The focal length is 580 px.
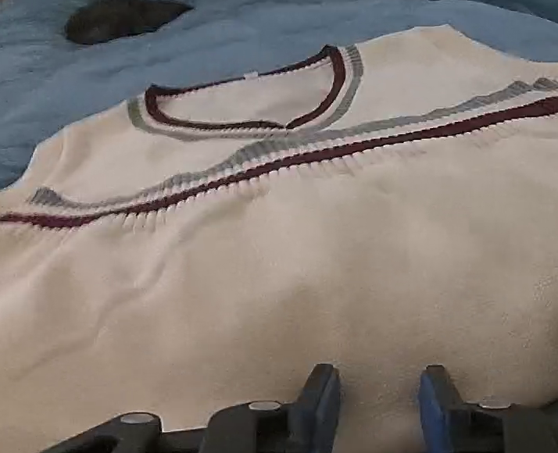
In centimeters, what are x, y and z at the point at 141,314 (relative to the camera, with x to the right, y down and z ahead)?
(-4.5, 2.8, 18.3)

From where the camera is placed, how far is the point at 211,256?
0.666ft

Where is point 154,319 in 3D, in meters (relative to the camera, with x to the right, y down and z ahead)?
(-0.040, 0.029, 0.182)

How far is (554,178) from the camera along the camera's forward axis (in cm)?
22.8

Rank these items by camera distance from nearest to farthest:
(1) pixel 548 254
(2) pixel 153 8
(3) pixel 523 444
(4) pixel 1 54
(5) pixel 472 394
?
(3) pixel 523 444
(5) pixel 472 394
(1) pixel 548 254
(4) pixel 1 54
(2) pixel 153 8

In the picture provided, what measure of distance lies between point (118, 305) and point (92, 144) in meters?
0.269

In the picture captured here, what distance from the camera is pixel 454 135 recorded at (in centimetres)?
27.4

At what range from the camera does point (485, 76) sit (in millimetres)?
369

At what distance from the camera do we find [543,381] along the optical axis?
16.3 cm

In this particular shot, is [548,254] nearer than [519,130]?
Yes

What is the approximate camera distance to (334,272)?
19.0cm

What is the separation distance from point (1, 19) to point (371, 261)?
1477 mm

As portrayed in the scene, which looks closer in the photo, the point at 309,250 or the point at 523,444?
the point at 523,444

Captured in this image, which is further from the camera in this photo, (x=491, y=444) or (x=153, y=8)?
(x=153, y=8)

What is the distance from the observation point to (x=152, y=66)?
0.668 meters

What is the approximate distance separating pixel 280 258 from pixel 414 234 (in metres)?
0.049

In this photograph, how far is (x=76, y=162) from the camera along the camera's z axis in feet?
1.310

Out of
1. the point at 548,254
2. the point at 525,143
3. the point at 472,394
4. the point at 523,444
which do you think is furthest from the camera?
the point at 525,143

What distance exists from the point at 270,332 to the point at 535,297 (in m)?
0.088

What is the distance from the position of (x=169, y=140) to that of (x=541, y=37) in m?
0.372

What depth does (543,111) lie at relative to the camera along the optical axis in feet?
0.966

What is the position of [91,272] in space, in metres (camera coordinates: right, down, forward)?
(-0.068, 0.016, 0.201)

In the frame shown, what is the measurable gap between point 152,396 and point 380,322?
73 mm
